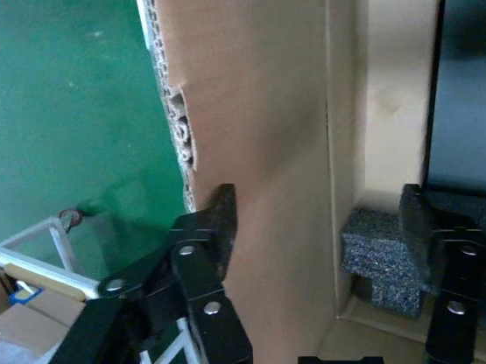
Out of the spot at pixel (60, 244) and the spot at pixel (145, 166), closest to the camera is the spot at pixel (145, 166).
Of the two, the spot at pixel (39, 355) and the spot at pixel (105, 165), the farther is the spot at pixel (105, 165).
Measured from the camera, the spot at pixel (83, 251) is 2.2 m away.
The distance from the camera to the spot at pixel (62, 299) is 1.3 m.
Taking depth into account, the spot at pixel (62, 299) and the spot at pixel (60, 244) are 0.6 m apart.
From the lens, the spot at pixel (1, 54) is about 1.7 m away.
